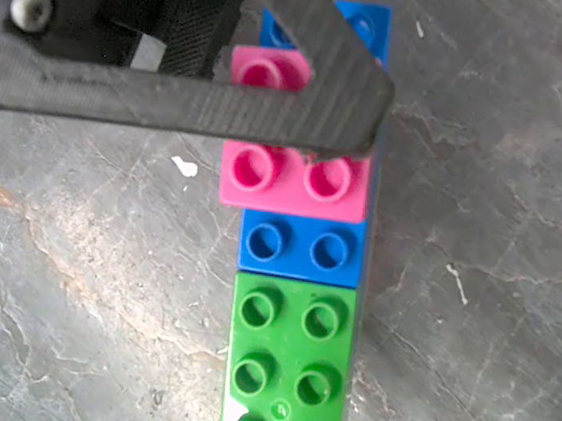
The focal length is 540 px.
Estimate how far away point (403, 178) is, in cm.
20.8
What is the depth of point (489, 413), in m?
0.204
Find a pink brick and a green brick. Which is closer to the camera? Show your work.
Pink brick: pixel (270, 178), depth: about 11.1 cm
Green brick: pixel (291, 319), depth: about 13.4 cm
Comparison: 11.1 < 13.4
Answer: pink brick
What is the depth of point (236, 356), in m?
0.137
